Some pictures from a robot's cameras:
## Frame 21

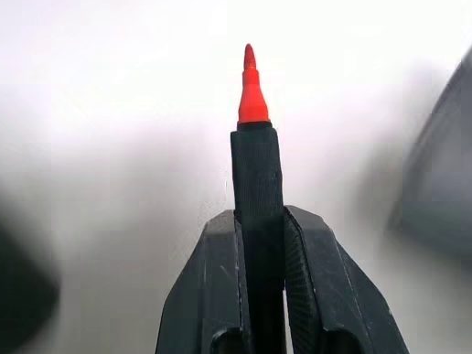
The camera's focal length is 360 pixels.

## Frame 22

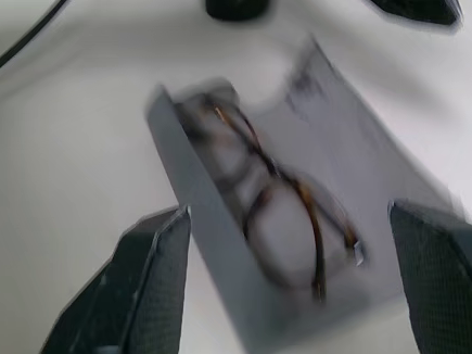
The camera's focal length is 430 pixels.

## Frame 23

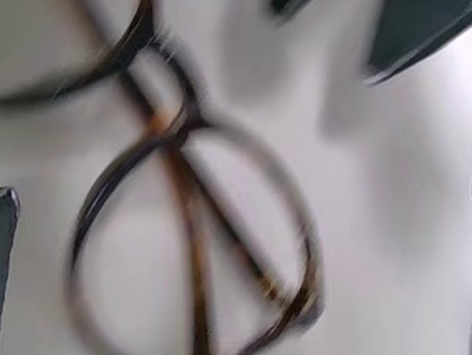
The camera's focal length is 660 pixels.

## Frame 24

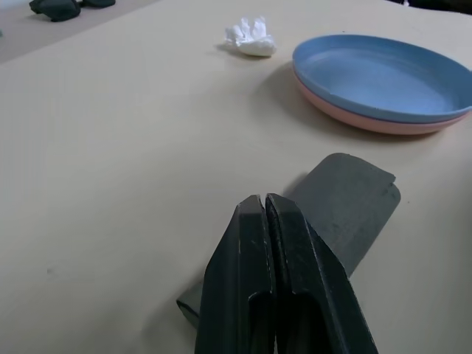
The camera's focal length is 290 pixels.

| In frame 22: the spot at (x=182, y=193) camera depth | 23 centimeters |
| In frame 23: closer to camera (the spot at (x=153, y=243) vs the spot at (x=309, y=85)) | the spot at (x=153, y=243) |
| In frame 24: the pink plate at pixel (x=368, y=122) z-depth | 26 centimeters |
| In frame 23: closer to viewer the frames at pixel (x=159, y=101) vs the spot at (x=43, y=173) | the spot at (x=43, y=173) |
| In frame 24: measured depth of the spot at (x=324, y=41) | 37 centimeters |
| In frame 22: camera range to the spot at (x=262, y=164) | 25 centimeters |
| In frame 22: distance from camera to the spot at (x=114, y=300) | 6 centimeters |
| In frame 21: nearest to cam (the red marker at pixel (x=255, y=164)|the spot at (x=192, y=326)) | the spot at (x=192, y=326) |
